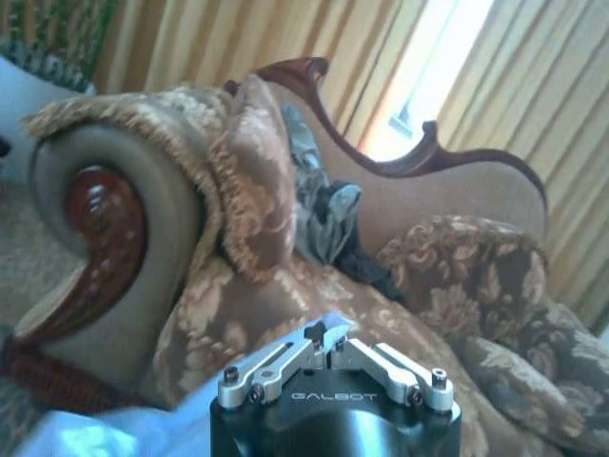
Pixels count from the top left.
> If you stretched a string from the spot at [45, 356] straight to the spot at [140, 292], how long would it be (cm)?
It comes to 24.7cm.
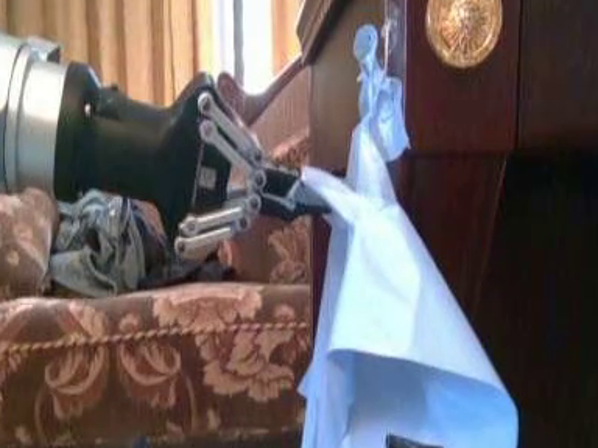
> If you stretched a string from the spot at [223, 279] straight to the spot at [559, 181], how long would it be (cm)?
It comes to 129.8cm.
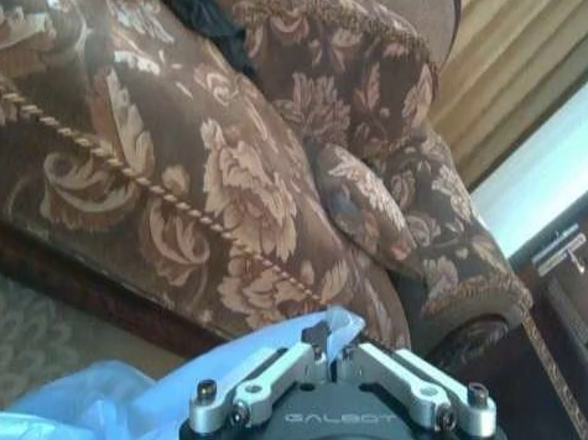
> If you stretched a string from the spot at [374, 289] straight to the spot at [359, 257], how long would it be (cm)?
It comes to 8.3cm.
